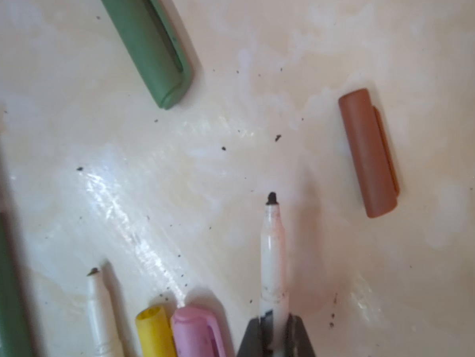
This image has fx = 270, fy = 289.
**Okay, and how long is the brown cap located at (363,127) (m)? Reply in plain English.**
About 0.042m.

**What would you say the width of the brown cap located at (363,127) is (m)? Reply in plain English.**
That'd be about 0.013m.

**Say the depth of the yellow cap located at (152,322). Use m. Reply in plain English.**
It's roughly 0.104m from the lens.

